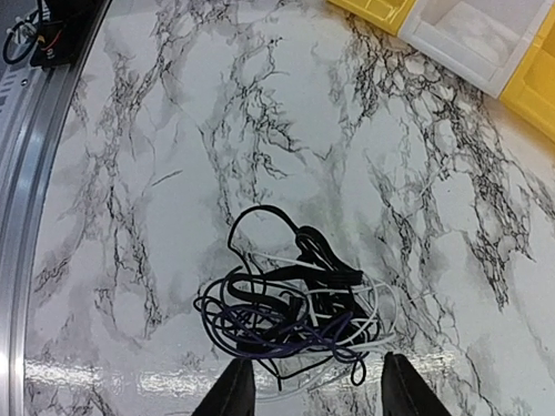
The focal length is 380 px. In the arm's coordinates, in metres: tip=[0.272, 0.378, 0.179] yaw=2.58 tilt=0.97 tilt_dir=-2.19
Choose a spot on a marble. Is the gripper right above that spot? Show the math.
Marble: at (232, 92)
Spot straight below the gripper: (298, 377)
Offset right in the image ~ -0.066 m
Offset up in the image ~ 0.246 m
Image right, in the arm's axes = (cos(yaw), sin(yaw)) = (cos(2.58), sin(2.58)) = (-0.846, 0.533)
Image up, in the arm's axes = (-sin(yaw), cos(yaw)) = (-0.533, -0.846)
Move = offset right * image right + offset up * image up = -0.066 * (-0.846, 0.533) + 0.246 * (-0.533, -0.846) = (-0.075, -0.243) m
Goal = tip + move = (0.272, 0.378) + (-0.075, -0.243) = (0.197, 0.135) m
Length of the move = sqrt((-0.075)**2 + (-0.243)**2) = 0.254 m
Lined up (within 0.02 m)? 0.254 >= 0.02, so no
